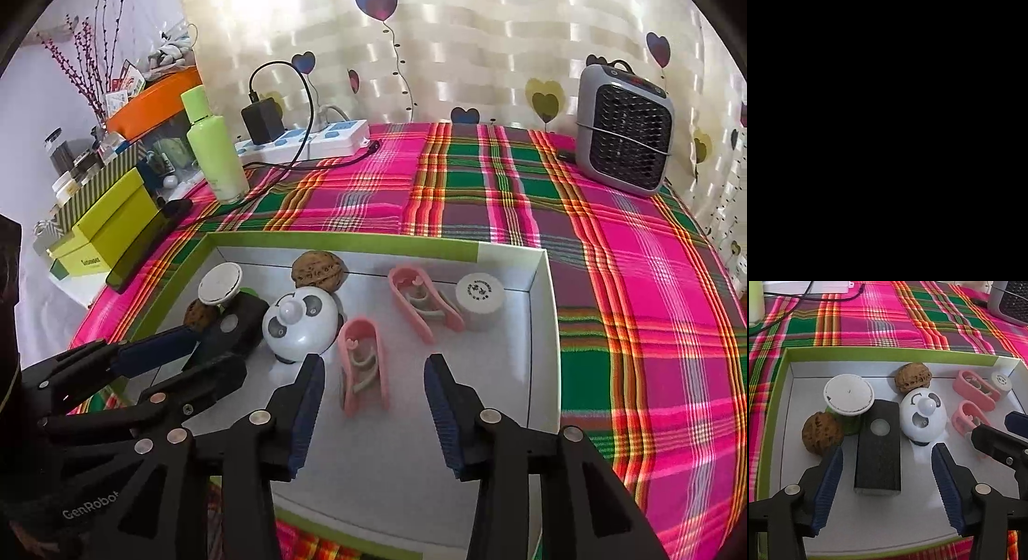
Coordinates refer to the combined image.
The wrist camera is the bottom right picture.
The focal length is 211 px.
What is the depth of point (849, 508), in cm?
11.9
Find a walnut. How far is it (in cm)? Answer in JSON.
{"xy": [823, 438], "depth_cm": 12.3}
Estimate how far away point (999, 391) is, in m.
0.19
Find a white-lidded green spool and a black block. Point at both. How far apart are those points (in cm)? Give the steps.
White-lidded green spool: at (848, 398), depth ~ 13.3 cm
Black block: at (878, 446), depth ~ 12.7 cm
Difference in the image plane ~ 3.5 cm
Depth difference = 13.3 - 12.7 = 0.6 cm
Distance = sqrt(difference in the image plane**2 + depth difference**2) = sqrt(3.5**2 + 0.6**2) = 3.6 cm
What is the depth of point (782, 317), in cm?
23.6
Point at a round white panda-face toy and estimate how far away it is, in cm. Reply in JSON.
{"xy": [923, 417], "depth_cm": 15.1}
